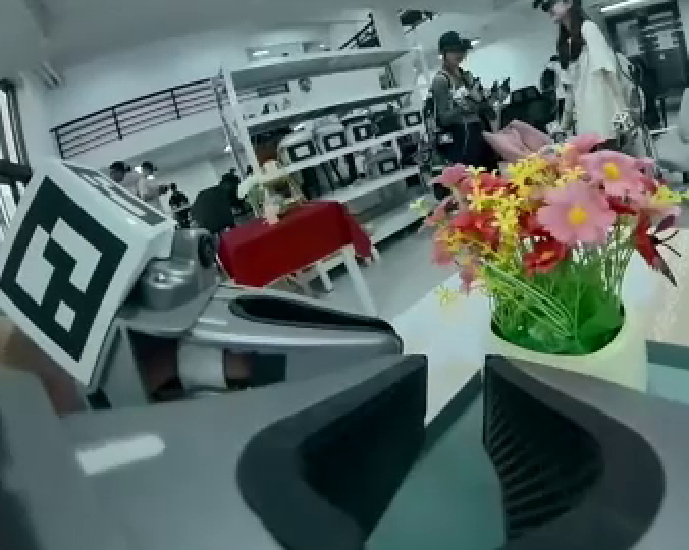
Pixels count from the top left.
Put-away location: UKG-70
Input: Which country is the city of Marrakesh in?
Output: Marrakesh is in Morocco.
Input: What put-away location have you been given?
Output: UKG-70
Input: Can you tell if the point at <406, 288> is closer to the camera than the point at <335, 1>?
Output: yes
Input: whether the pot at pixel <594, 363> is farther from the viewer than the point at <357, 273>
Output: no
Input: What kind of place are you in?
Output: A large indoor workspace with shelving
Input: What's nearer the camera in this picture, the point at <584, 304> or the point at <579, 45>?
Output: The nearer one is the point at <584, 304>.
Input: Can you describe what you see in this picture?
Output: My dark gripper jaws are in front of a pale pot of pink, red and yellow flowers, with a grey device bearing a black-and-white square marker on the left, and shelves, a red-covered table and several people in the background.
